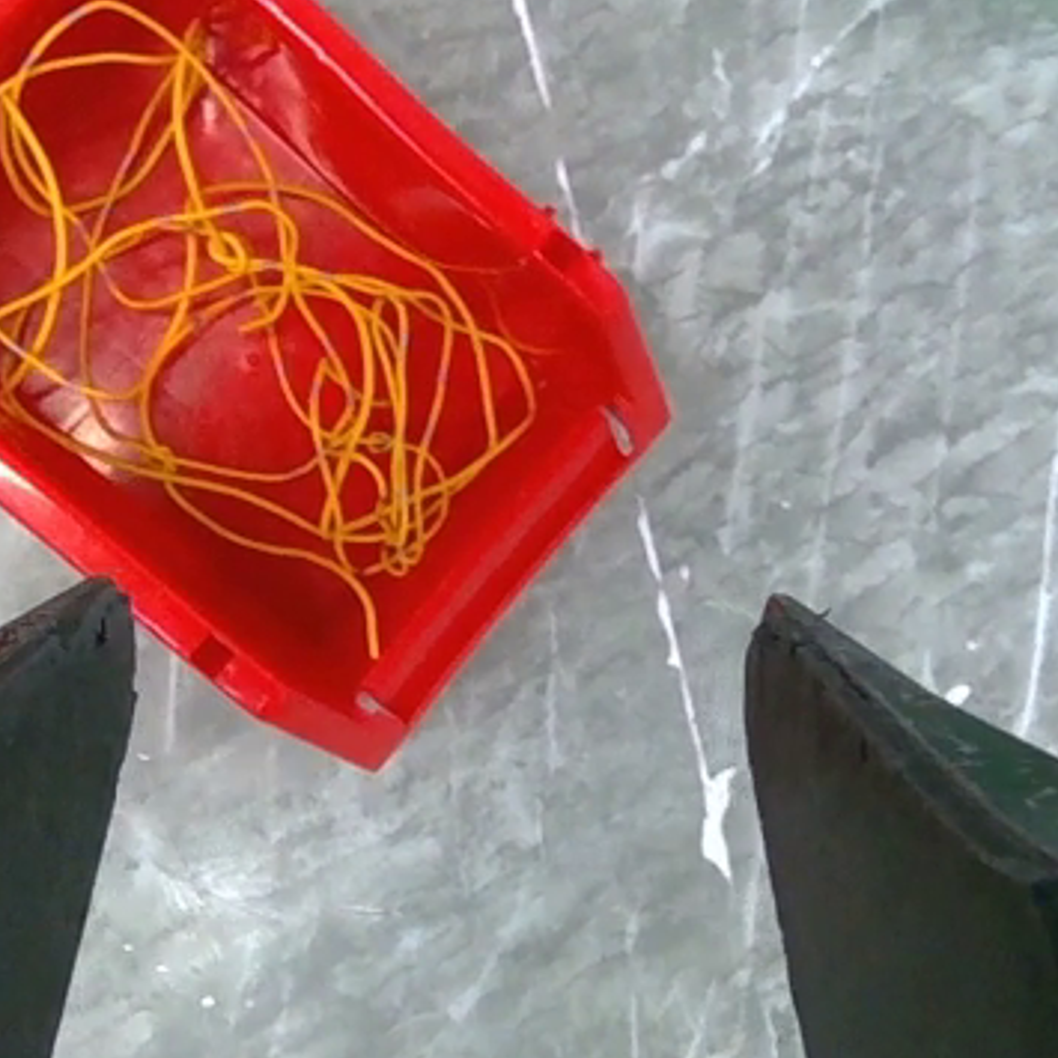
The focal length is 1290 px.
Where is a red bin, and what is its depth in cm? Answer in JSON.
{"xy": [546, 302], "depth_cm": 29.7}
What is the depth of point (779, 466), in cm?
37.6
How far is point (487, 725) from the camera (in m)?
0.36
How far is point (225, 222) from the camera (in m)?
0.34
